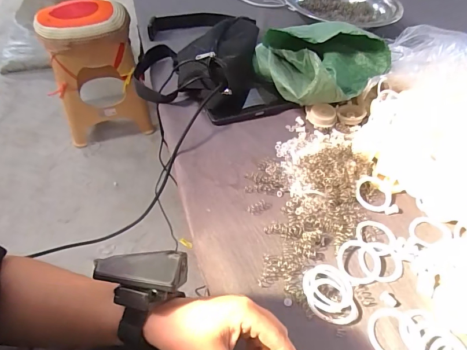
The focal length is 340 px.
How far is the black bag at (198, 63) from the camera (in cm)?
71.3
